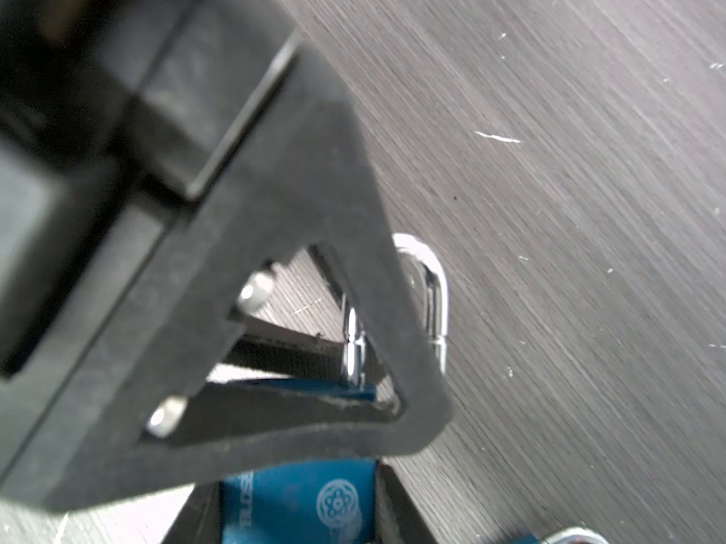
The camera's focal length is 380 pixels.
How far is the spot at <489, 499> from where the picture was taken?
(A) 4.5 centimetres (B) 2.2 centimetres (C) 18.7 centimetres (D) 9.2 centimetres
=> (C)
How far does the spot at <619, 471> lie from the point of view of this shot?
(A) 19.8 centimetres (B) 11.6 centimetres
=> (A)
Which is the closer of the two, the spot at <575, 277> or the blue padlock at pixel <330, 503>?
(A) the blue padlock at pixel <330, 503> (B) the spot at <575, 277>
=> (A)
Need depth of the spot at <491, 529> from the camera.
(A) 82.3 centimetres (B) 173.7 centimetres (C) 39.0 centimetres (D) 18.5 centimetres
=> (D)
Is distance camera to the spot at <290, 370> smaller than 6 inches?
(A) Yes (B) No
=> (A)
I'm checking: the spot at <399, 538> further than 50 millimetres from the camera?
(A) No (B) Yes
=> (B)
